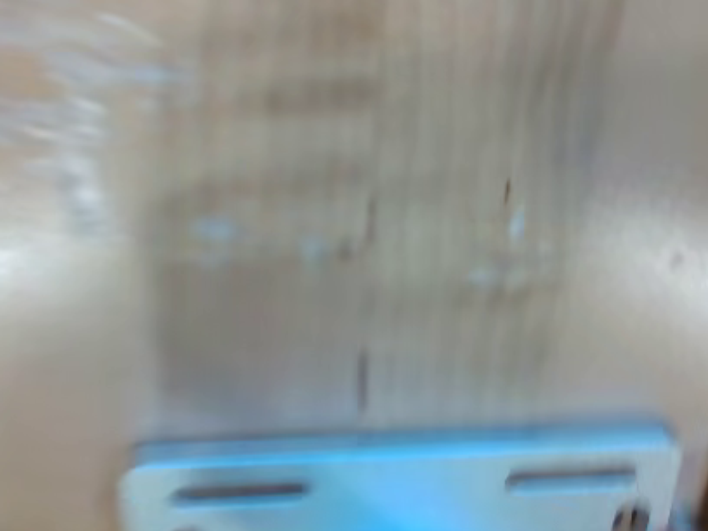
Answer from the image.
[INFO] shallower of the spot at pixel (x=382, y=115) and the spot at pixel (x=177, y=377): the spot at pixel (x=382, y=115)
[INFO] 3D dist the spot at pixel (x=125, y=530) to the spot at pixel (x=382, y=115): 0.12 m
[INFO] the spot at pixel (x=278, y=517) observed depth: 0.26 m
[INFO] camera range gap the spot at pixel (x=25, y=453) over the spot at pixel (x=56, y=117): 0.04 m
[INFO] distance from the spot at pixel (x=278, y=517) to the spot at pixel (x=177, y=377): 0.04 m
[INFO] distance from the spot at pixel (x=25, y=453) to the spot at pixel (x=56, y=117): 0.09 m
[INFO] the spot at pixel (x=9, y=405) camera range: 0.24 m
